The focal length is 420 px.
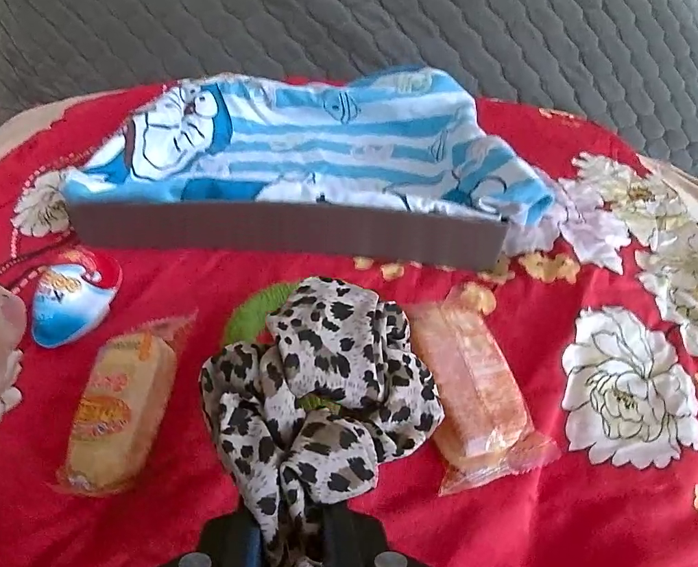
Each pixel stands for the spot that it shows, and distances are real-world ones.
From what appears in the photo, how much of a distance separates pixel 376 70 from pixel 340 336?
1.744 feet

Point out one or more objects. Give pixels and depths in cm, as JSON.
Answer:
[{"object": "yellow wrapped snack cake", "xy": [120, 408], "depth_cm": 14.5}, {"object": "leopard-print fabric scrunchie", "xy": [318, 388], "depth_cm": 9.7}, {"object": "blue-and-red egg-shaped packet", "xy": [79, 299], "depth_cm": 19.4}, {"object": "orange wrapped snack bar", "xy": [476, 388], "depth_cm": 15.6}, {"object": "blue-and-white striped cartoon garment", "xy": [298, 134], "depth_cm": 36.4}, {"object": "shallow grey cardboard box", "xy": [291, 236], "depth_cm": 24.1}]

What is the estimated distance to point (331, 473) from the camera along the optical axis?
86 millimetres

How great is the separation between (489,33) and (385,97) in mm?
282

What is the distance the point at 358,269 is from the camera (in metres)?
0.23

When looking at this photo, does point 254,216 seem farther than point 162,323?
Yes

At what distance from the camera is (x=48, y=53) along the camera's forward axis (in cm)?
50.1

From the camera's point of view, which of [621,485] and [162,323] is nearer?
[621,485]

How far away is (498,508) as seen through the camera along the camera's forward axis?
0.440 feet

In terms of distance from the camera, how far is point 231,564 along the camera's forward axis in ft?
0.21

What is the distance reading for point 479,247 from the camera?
232 millimetres

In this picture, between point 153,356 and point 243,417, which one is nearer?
point 243,417

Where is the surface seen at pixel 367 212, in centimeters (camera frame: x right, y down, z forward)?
(1.0, -3.9, 22.8)

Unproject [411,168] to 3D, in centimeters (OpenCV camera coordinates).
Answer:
(5.0, -9.1, 32.0)

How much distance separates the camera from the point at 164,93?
13.76 inches

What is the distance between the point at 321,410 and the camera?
9.7cm

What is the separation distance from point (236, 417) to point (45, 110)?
26.55 inches

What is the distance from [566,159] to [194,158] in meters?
0.33
